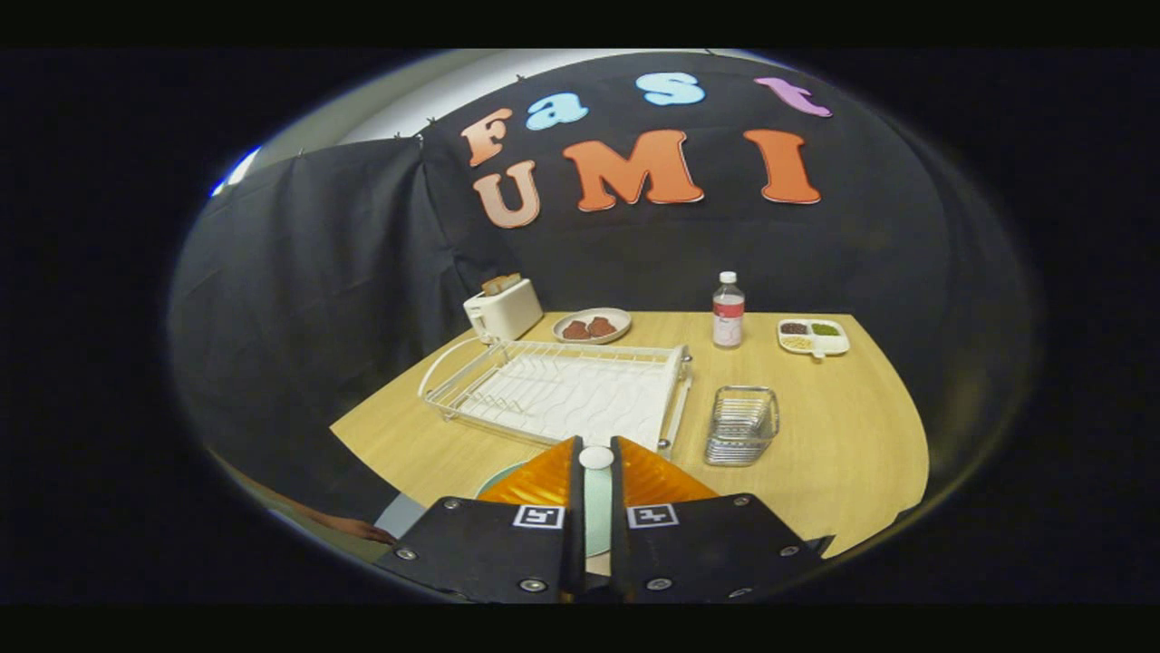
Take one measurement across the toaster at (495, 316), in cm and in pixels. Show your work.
Physical size ≈ 22.1 cm
Edge pixels: (472, 325), (538, 301)
Size in the image = √((538 − 472)² + (325 − 301)²) = 70 px
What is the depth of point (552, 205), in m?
0.840
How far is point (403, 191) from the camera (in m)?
0.875
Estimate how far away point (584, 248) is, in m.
0.841
